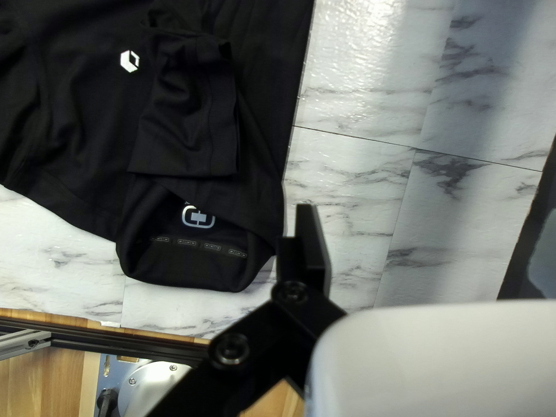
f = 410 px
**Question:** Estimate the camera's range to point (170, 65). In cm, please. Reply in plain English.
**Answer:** It's 41.2 cm away.

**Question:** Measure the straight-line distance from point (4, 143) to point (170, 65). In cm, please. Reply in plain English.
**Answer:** Approximately 19.5 cm.

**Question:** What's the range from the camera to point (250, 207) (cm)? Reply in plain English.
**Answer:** 45.5 cm from the camera.

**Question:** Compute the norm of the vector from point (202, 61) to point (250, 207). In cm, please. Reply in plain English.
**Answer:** Best guess: 16.0 cm.

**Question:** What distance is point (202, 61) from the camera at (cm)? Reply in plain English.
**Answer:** Looks like 40.7 cm.

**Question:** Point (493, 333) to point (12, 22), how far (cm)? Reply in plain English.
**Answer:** About 49.0 cm apart.

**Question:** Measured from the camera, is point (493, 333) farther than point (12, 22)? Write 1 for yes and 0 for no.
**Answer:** 0

